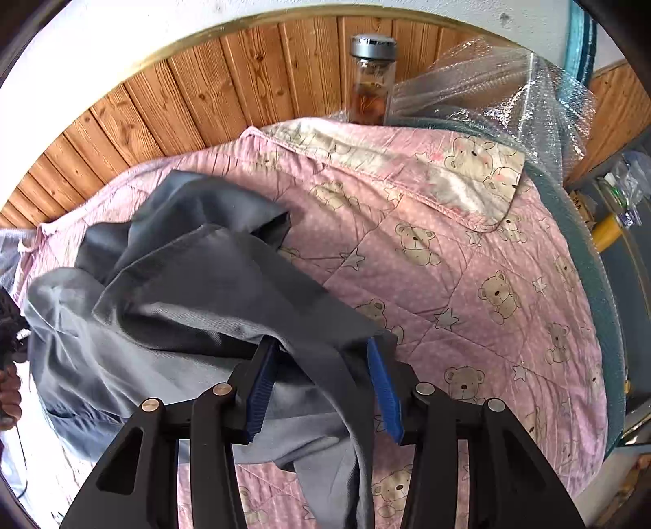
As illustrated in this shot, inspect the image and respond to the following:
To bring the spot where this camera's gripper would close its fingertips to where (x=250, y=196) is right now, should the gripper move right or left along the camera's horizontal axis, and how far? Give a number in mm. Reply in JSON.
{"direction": "left", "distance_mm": 85}

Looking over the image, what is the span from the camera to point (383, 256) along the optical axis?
0.871 ft

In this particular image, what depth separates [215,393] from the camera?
0.074 meters

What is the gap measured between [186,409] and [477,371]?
0.838ft

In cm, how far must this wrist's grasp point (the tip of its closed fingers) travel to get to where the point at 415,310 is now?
14.6

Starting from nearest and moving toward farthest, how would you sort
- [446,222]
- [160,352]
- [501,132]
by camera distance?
[160,352] < [446,222] < [501,132]

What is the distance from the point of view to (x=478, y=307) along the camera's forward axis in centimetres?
23.4

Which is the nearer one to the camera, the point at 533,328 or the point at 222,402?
the point at 222,402

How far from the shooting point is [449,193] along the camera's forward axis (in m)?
0.289

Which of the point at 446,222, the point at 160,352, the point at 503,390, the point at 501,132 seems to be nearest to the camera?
the point at 160,352

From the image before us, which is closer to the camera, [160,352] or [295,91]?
[160,352]

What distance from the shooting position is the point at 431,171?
0.301 metres

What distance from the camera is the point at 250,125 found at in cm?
37.7

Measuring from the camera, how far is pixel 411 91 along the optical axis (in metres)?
0.313

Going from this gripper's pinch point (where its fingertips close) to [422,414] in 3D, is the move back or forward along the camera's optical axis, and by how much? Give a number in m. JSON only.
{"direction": "back", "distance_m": 0.060}

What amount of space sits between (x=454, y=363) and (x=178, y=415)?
0.239 m

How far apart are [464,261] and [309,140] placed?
27.3cm

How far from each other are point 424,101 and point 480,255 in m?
0.289

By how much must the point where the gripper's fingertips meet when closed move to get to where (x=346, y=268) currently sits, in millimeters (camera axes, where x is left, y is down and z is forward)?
(-26, -45, 135)

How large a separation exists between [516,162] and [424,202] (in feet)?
0.690

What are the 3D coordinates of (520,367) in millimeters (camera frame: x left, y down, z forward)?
(-224, 102, 201)

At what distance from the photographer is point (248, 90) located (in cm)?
31.2

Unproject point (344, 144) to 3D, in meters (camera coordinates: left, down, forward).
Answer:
(-0.034, -0.187, 0.319)

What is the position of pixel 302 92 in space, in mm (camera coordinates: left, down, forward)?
(30, -311, 338)

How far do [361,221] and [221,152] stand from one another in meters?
0.273

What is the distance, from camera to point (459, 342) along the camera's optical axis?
0.223 m

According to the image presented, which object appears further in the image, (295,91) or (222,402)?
(295,91)
